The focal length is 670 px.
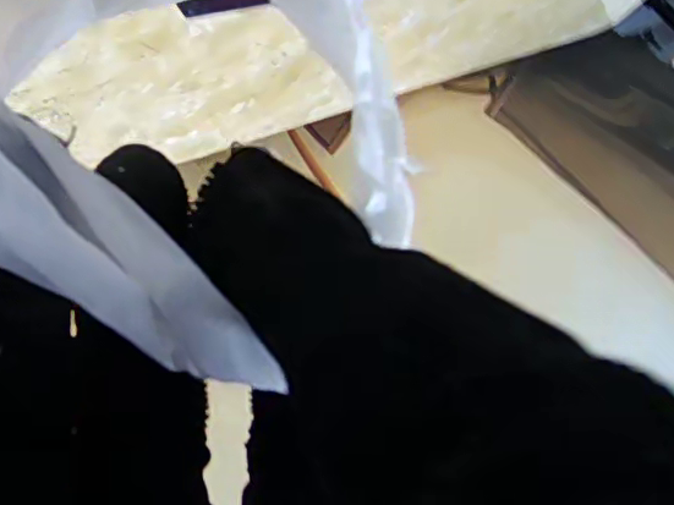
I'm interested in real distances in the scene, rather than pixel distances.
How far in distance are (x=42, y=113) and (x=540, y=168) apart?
0.527 metres

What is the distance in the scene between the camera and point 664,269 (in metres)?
0.702

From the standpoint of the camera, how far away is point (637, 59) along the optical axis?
98.6cm

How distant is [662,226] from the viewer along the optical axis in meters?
0.744

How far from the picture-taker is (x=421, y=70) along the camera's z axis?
65.7 cm

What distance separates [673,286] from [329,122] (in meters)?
0.335

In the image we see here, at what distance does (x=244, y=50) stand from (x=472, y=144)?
0.344m

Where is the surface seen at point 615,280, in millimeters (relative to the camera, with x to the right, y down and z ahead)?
(233, 23, 666)

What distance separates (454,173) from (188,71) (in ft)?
1.105

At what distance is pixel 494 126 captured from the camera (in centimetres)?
73.5

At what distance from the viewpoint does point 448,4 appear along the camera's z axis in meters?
0.554

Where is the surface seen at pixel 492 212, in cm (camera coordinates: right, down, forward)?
(13.2, -3.7, 65.6)

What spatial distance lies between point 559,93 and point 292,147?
0.364 m

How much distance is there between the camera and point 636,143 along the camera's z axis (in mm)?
830

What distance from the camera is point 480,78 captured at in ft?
2.561

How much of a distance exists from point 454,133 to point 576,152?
0.145 meters

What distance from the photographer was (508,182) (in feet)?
2.267

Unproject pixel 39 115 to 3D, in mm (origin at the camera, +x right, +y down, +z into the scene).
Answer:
(-156, -73, 328)
